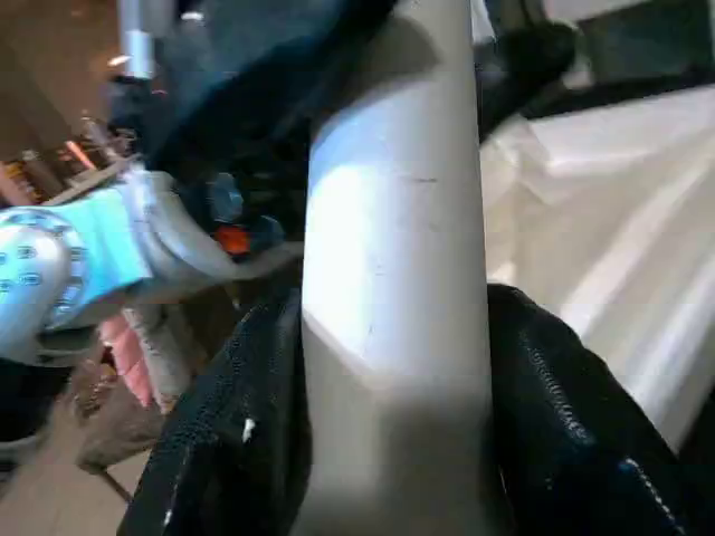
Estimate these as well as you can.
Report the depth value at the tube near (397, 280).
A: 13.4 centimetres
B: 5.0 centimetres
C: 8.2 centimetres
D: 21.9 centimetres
C: 8.2 centimetres
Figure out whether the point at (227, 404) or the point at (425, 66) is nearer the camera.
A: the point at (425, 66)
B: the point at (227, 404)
B: the point at (227, 404)
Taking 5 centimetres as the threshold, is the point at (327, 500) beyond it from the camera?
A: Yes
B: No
A: Yes
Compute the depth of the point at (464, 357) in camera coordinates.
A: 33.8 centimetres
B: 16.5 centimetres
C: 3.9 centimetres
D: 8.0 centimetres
D: 8.0 centimetres
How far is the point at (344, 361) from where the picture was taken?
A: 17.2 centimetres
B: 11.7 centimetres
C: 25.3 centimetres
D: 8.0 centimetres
D: 8.0 centimetres
